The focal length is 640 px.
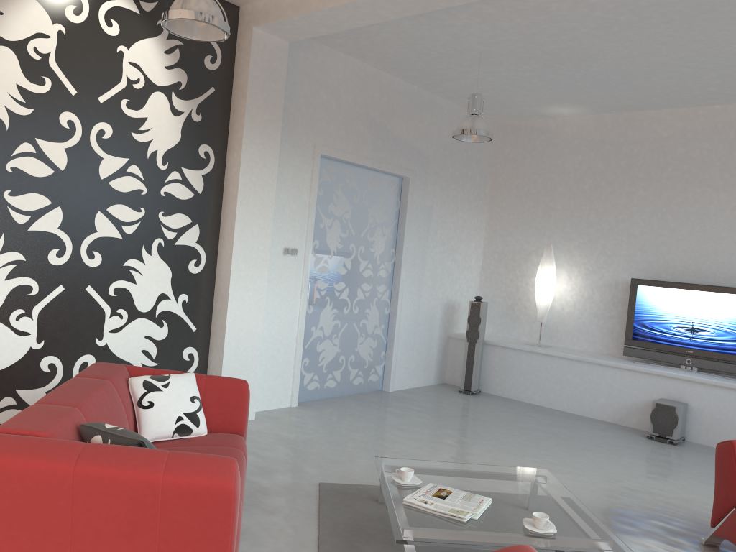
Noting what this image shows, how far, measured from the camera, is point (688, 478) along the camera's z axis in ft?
16.7

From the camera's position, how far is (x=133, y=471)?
2.30 metres

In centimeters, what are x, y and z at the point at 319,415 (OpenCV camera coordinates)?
(-45, 131, 595)

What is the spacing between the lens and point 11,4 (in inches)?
159

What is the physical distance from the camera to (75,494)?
227 cm

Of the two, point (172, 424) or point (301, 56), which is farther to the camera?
point (301, 56)

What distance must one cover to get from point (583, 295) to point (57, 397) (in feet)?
20.6

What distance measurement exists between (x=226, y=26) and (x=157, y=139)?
61.6 inches

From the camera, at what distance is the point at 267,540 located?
3.30 meters

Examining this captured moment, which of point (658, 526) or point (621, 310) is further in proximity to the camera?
point (621, 310)

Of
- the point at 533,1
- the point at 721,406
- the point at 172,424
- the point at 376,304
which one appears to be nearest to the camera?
the point at 172,424

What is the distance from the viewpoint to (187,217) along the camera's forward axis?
514cm

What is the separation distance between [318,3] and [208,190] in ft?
5.61

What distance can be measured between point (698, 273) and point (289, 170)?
14.8 ft

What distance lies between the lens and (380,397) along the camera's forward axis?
23.0ft

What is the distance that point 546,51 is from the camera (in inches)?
224

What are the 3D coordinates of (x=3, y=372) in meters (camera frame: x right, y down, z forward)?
(-2.40, 0.64, 4.21)

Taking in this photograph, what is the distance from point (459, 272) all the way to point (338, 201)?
2367 mm

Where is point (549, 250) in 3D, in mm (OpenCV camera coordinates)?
(2182, -307, 7663)

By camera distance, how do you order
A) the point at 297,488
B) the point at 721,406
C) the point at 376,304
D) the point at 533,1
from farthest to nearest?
the point at 376,304 → the point at 721,406 → the point at 533,1 → the point at 297,488

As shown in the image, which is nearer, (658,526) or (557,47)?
(658,526)

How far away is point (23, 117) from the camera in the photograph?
164 inches

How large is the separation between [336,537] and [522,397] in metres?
4.59
